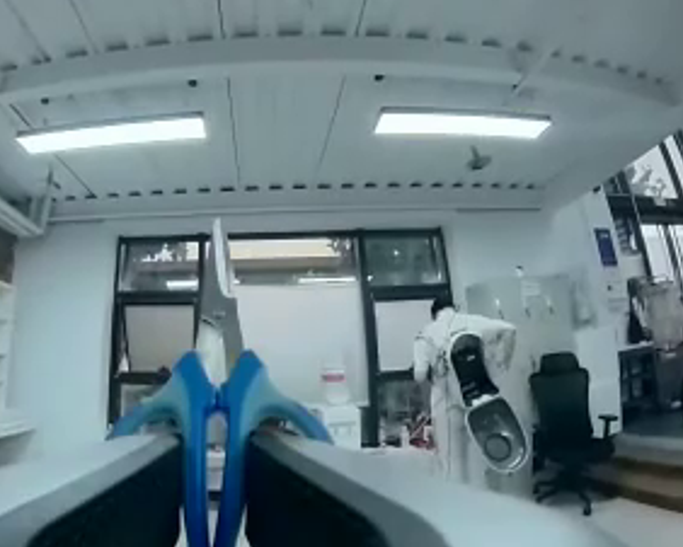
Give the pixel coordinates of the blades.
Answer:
(216, 291)

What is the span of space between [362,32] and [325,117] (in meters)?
0.749

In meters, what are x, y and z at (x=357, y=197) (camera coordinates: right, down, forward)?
(0.164, -0.726, 3.531)

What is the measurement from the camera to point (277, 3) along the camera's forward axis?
1460mm

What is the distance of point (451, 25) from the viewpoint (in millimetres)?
1757

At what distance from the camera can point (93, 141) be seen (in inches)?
63.92

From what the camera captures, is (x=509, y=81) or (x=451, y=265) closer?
(x=509, y=81)

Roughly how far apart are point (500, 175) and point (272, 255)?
2386mm

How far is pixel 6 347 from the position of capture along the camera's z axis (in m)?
2.231

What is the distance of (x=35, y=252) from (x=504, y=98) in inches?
170.06

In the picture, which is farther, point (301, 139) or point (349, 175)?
point (349, 175)

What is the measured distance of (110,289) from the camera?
2.936 meters

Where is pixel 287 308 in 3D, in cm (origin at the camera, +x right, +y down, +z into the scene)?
(-51.8, 34.6, 353.2)

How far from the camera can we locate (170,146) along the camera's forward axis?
2400 mm

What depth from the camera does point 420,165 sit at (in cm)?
327.4

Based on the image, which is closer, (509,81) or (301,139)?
(509,81)

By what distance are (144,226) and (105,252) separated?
1.580 feet

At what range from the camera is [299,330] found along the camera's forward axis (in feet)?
11.537

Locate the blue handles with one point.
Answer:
(211, 456)
